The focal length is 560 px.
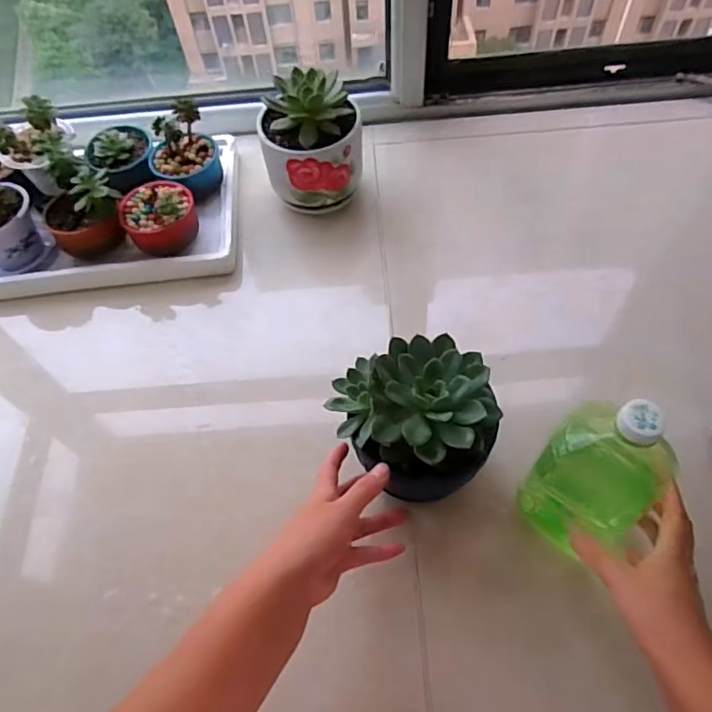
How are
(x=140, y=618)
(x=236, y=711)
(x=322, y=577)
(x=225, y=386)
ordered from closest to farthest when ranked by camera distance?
(x=236, y=711) → (x=322, y=577) → (x=140, y=618) → (x=225, y=386)

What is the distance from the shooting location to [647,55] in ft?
3.230

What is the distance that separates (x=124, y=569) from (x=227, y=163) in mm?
573

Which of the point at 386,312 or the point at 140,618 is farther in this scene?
the point at 386,312

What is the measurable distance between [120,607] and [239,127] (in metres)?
0.629

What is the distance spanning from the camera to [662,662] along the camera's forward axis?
0.394m

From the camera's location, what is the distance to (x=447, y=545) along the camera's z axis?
0.564 meters

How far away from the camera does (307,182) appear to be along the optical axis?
0.730 m

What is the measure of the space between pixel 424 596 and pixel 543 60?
0.835 meters

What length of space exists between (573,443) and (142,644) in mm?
442

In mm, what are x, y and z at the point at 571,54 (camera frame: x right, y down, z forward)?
(352, -492, 906)

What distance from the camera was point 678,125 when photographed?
3.161 ft

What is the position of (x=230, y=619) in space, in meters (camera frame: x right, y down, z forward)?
(-0.088, 0.184, 0.389)

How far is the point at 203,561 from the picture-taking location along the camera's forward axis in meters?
0.576

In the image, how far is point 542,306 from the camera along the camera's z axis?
688 mm

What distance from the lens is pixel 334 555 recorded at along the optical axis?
0.440 m

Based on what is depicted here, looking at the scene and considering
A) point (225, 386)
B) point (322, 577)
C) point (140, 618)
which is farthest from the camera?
point (225, 386)

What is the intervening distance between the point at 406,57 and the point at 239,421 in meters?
0.589

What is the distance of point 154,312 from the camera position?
87.4cm

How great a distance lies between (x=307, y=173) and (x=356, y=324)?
20.5 cm

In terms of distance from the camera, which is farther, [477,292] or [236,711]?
[477,292]

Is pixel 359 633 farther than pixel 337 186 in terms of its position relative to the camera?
No

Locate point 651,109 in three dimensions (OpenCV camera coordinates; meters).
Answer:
(0.525, -0.437, 0.985)
